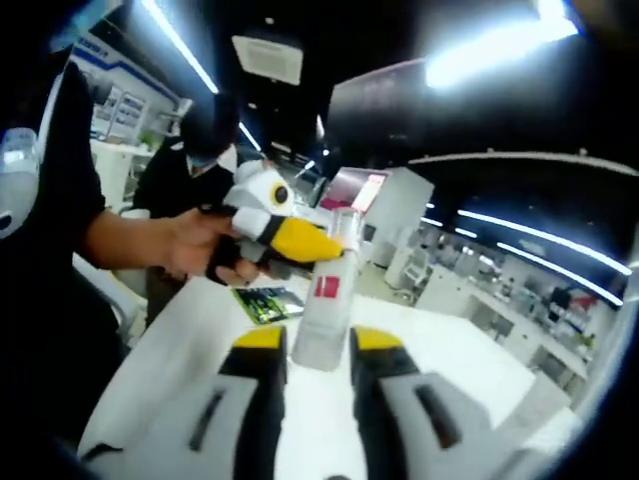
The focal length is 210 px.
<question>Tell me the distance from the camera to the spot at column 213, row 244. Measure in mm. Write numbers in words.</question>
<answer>Two hundred one millimetres.</answer>
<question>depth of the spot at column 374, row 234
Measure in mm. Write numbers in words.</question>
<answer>Four thousand eight hundred sixty-two millimetres.</answer>
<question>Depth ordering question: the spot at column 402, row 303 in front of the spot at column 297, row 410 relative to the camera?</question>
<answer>Nope.</answer>
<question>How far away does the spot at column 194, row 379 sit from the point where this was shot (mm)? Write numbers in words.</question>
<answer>One hundred seventy-four millimetres.</answer>
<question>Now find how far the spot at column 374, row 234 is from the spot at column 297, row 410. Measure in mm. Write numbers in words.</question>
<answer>Four thousand eight hundred sixty-three millimetres.</answer>
